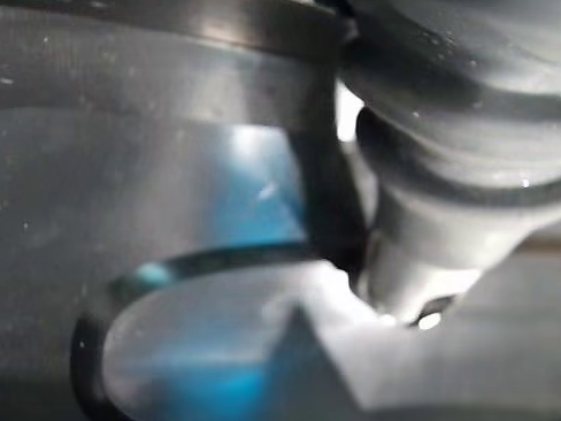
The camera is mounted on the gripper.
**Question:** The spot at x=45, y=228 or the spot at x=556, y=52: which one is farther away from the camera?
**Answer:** spot at x=45, y=228

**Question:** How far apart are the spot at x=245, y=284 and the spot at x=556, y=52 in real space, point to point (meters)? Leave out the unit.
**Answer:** 0.081

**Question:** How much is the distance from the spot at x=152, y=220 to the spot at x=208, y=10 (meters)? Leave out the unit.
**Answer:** 0.050

